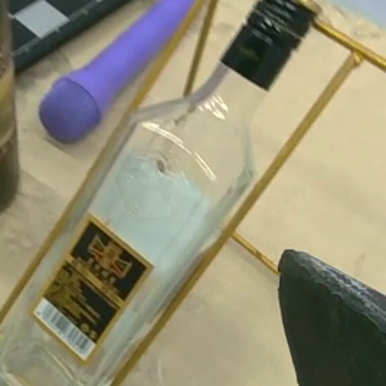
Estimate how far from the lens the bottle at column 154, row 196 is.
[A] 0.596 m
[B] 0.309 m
[B] 0.309 m
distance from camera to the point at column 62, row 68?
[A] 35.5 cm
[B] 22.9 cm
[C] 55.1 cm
[C] 55.1 cm
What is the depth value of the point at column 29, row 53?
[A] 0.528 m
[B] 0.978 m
[A] 0.528 m
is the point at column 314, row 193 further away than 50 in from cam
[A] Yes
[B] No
[B] No
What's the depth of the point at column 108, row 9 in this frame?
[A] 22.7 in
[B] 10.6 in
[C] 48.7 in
[A] 22.7 in
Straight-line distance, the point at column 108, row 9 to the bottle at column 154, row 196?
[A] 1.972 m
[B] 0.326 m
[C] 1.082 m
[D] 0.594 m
[B] 0.326 m
